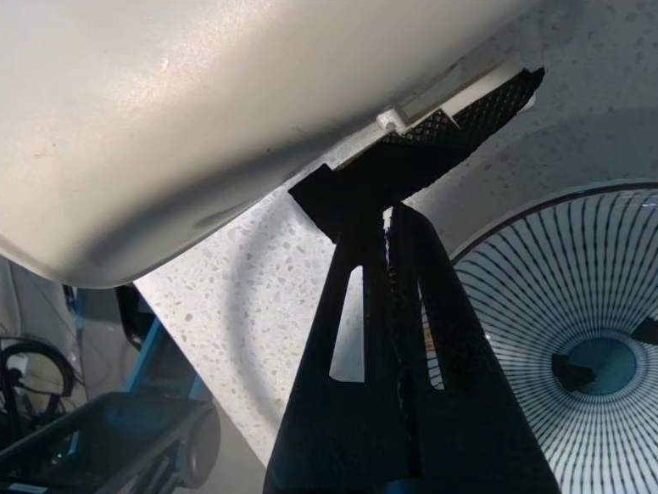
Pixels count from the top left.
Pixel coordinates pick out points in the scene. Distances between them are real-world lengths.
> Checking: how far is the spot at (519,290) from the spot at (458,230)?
3.7 cm
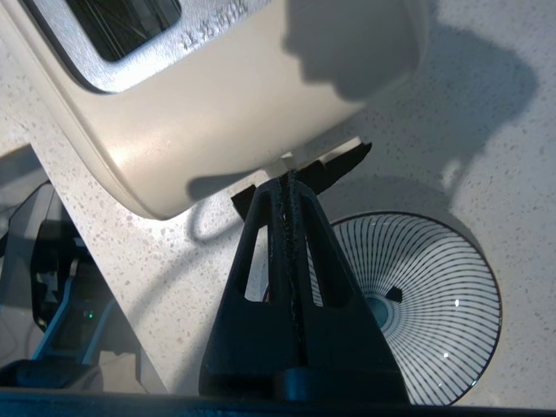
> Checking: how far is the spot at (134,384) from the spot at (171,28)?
130.1 cm
